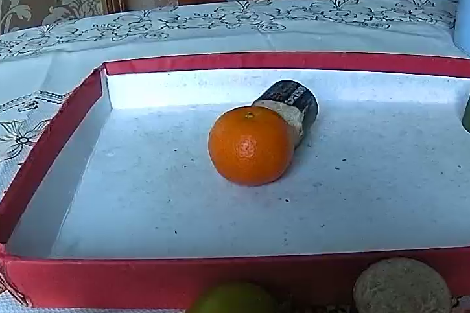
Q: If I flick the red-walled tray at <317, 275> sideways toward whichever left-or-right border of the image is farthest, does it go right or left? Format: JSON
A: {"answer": "left"}
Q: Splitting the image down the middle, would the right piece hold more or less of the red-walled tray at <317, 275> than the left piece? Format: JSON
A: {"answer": "more"}
